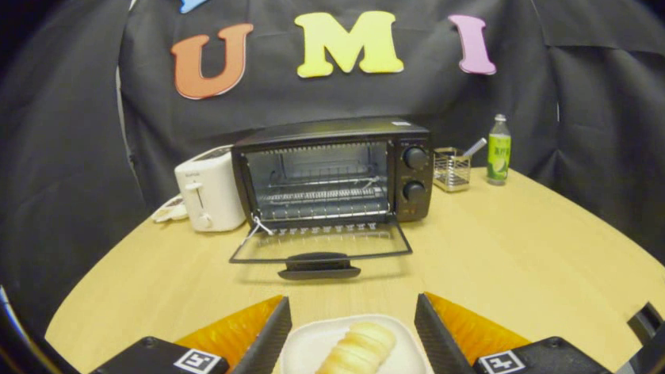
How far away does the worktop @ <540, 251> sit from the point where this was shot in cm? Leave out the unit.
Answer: 29.8
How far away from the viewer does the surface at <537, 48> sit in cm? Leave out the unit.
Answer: 64.0
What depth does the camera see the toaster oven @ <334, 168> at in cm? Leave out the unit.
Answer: 61.1
